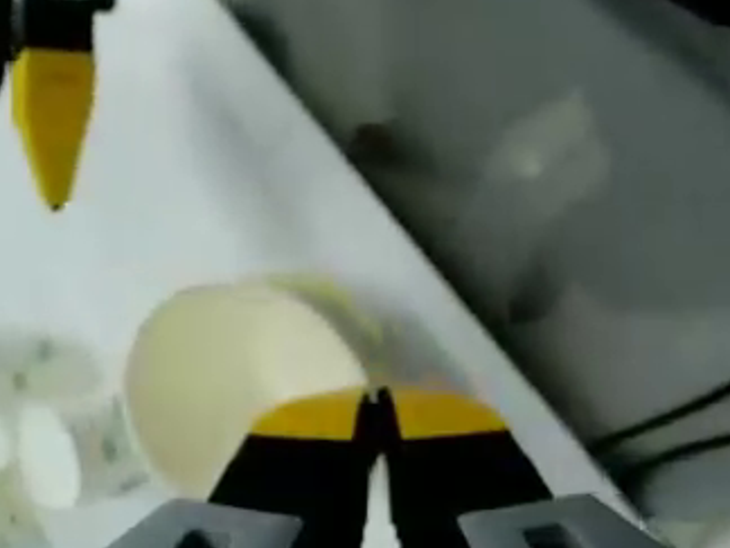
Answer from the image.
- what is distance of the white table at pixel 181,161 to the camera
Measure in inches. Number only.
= 10.7
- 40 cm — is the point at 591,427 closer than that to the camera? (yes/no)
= Yes
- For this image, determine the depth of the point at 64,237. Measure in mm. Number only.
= 281
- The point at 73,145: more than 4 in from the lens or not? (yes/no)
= Yes
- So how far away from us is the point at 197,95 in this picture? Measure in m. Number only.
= 0.275
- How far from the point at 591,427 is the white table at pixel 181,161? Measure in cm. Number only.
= 27.8
